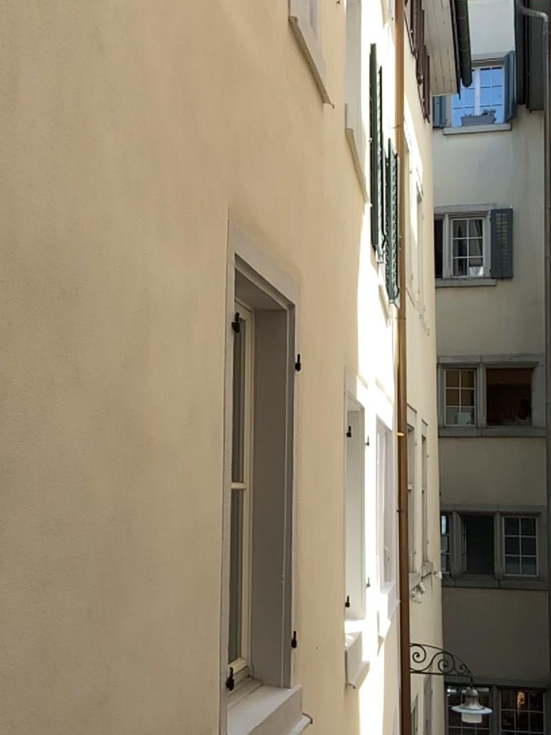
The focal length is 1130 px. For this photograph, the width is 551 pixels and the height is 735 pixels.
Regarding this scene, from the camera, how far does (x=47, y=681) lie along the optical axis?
2.10 m

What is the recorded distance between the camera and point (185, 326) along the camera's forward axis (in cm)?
306

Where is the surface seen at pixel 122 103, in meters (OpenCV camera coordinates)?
(-0.35, -0.59, 2.56)

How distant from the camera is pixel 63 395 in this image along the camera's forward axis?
2209 mm

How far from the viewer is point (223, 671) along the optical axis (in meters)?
3.87

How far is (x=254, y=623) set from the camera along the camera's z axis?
15.0 ft

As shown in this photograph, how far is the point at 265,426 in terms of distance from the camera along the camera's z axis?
4685 millimetres

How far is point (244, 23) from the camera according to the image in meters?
3.71

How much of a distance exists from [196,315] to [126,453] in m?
0.66

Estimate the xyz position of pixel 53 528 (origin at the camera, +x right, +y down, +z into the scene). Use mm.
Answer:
(-424, 306, 2141)

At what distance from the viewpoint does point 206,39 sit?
3249 mm

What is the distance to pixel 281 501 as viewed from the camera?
481 cm

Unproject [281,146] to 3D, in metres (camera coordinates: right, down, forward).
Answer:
(0.02, -0.84, 4.33)
